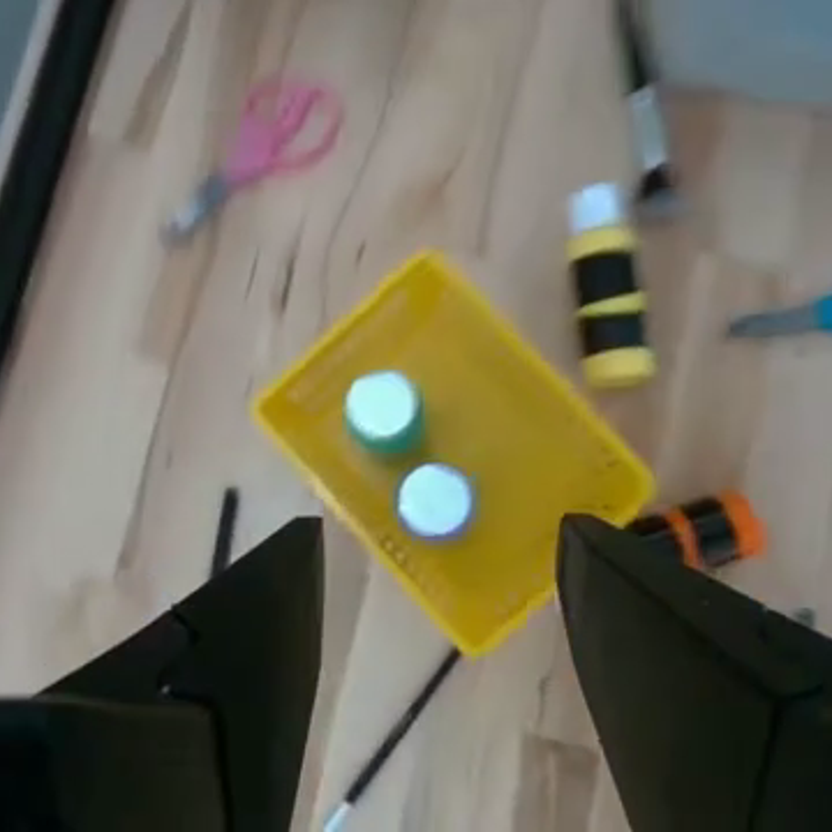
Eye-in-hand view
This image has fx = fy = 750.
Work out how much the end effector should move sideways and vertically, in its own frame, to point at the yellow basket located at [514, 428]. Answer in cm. It's 5.6 cm to the right and 7.9 cm down in the gripper's frame.
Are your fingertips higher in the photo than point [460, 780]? Yes.
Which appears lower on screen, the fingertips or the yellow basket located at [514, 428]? In the shot, the fingertips appear lower than the yellow basket located at [514, 428].
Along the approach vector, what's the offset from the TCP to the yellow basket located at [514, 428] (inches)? Looks like 10.5 in.
